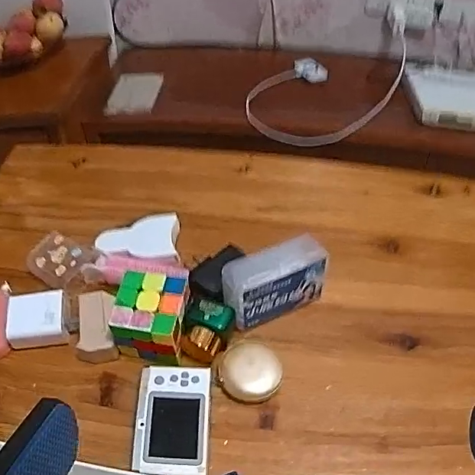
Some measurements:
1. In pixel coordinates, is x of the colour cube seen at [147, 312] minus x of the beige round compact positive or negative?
Negative
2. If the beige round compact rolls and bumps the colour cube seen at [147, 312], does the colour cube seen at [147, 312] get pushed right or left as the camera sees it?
Left
